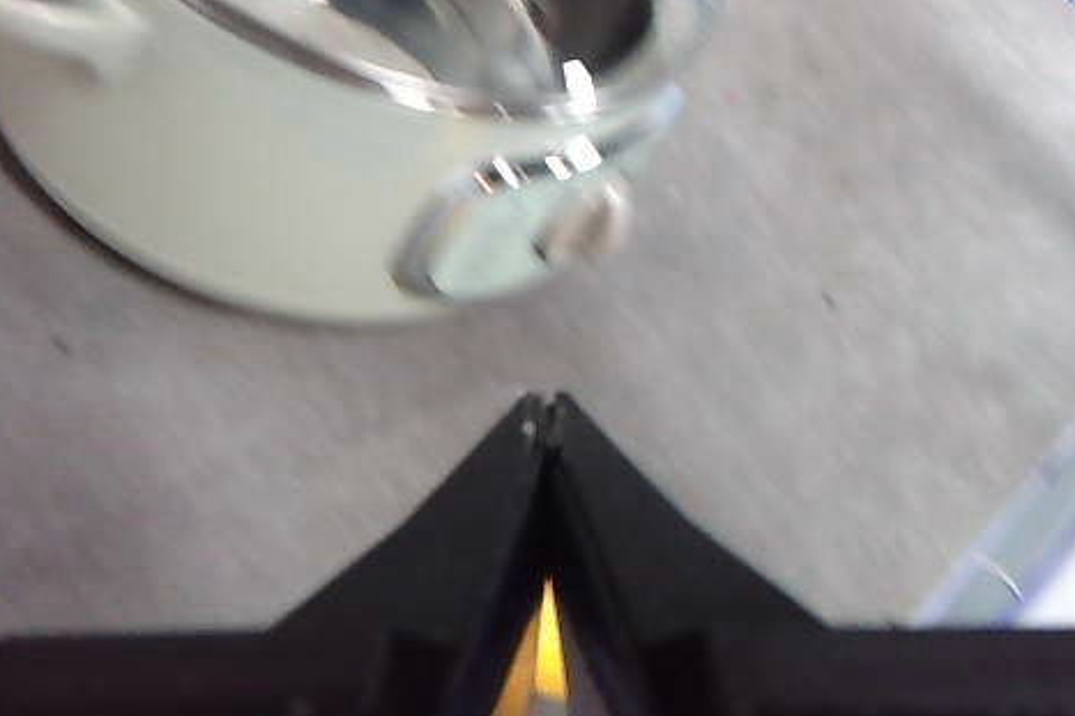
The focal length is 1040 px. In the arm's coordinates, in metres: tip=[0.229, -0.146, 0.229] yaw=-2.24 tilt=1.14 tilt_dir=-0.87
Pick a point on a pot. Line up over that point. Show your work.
Pot: pixel (229, 160)
Spot straight below the gripper: below the picture
Gap right in the picture ≈ -0.045 m
Gap up in the picture ≈ 0.148 m
Picture right, in the arm's axes = (cos(yaw), sin(yaw)) = (cos(-2.24), sin(-2.24)) = (-0.620, -0.784)
Picture up, in the arm's axes = (-sin(yaw), cos(yaw)) = (0.784, -0.620)
Move = gap right × picture right + gap up × picture up = -0.045 × (-0.620, -0.784) + 0.148 × (0.784, -0.620) = (0.144, -0.056) m
Goal = tip + move = (0.229, -0.146) + (0.144, -0.056) = (0.373, -0.202) m
Length of the move = √(0.144² + (-0.056)²) = 0.155 m
Lined up before the move (within 0.02 m)? 0.155 ≥ 0.02, so no
